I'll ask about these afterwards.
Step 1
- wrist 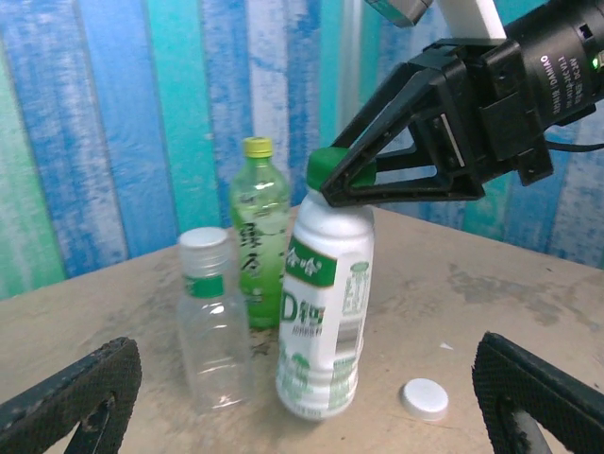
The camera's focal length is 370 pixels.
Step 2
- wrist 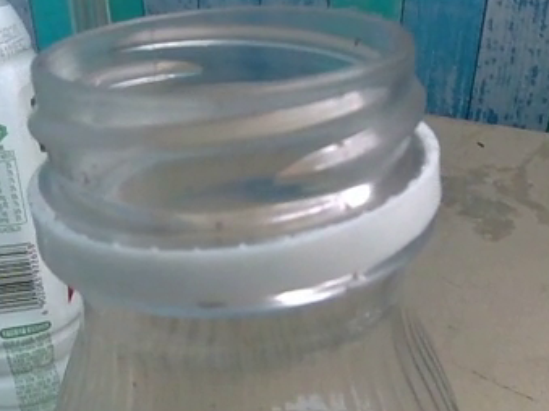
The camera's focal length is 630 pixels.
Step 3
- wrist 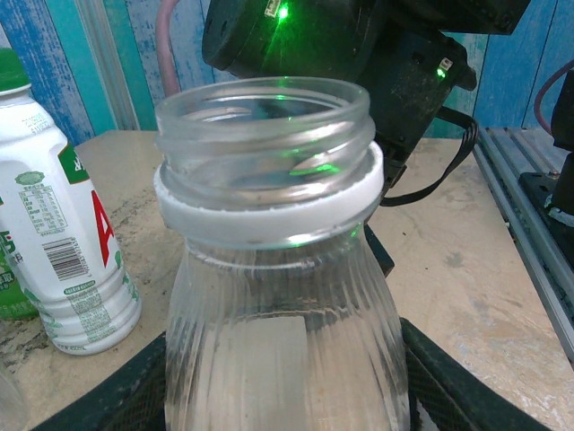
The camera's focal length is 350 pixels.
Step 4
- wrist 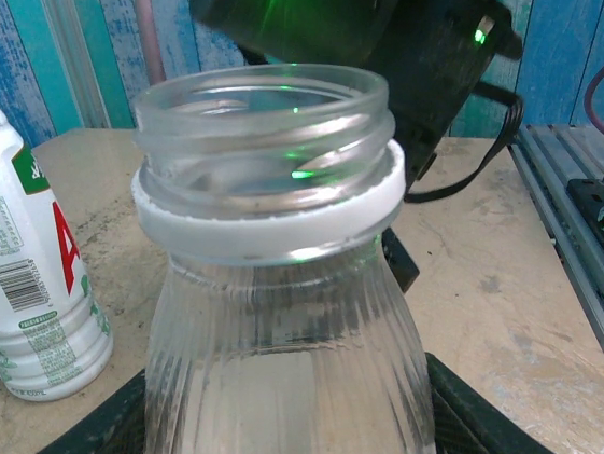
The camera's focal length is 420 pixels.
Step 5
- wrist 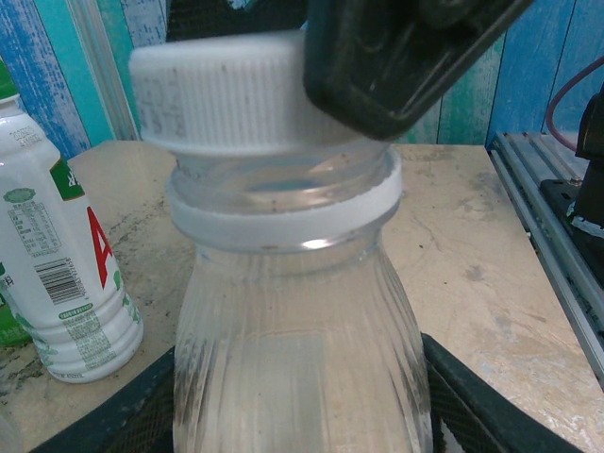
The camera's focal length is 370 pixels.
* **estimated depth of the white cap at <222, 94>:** 2.0 inches
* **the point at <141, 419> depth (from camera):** 2.4 inches
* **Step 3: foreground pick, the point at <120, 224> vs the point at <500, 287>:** the point at <500, 287>
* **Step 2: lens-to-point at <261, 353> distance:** 2.5 inches
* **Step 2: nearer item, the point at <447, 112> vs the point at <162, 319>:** the point at <162, 319>
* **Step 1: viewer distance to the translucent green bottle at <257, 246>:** 15.7 inches
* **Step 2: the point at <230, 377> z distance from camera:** 2.5 inches
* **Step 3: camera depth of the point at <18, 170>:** 7.2 inches
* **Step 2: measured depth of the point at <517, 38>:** 24.9 inches
